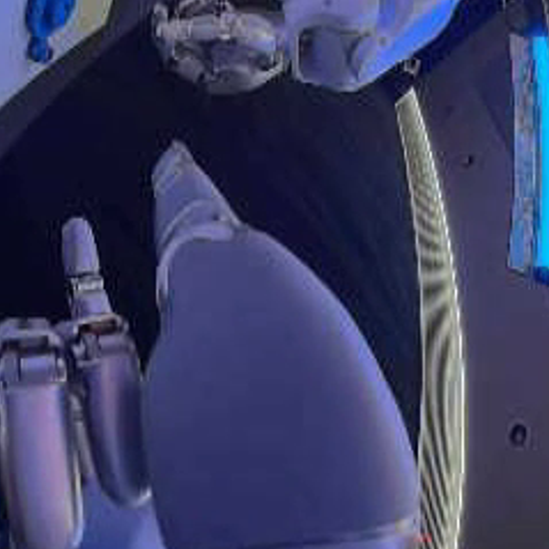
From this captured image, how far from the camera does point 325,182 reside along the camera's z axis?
1.353m

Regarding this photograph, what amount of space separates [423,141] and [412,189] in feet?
1.606

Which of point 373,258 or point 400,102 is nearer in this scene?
point 373,258

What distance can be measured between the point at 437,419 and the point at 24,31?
1642mm

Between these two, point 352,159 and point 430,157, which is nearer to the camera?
point 352,159

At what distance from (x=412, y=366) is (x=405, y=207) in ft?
3.037

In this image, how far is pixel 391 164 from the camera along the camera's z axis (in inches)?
84.65

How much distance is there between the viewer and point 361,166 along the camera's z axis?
1716 mm

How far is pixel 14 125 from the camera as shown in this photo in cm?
23.8

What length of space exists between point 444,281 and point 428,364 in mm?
426

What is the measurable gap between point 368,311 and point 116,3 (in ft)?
3.835

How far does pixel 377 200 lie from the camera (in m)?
1.704

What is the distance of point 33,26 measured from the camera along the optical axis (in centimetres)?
16.6

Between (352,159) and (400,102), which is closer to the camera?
(352,159)

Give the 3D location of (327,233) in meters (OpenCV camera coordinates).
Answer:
(0.206, -0.125, 1.221)

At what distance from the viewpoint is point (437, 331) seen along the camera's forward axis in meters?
1.574

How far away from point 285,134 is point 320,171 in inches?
7.85

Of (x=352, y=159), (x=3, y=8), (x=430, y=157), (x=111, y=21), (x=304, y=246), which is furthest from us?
(x=430, y=157)

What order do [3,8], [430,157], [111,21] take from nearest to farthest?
[3,8]
[111,21]
[430,157]

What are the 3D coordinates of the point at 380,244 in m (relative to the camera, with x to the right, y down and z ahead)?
(0.522, -0.115, 1.534)

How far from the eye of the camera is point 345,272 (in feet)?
4.013

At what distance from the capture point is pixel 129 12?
0.386m

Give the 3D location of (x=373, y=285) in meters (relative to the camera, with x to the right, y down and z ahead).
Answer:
(0.427, 0.036, 1.349)
